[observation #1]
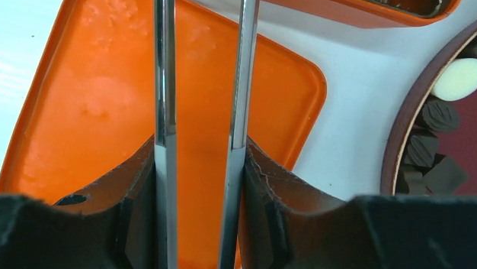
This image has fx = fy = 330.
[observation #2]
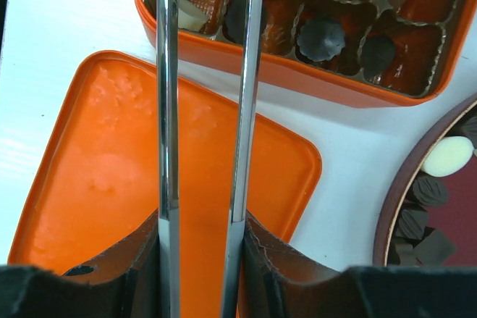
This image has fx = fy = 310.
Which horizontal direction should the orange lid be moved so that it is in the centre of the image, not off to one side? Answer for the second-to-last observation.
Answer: right
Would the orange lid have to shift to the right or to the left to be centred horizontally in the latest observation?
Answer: right
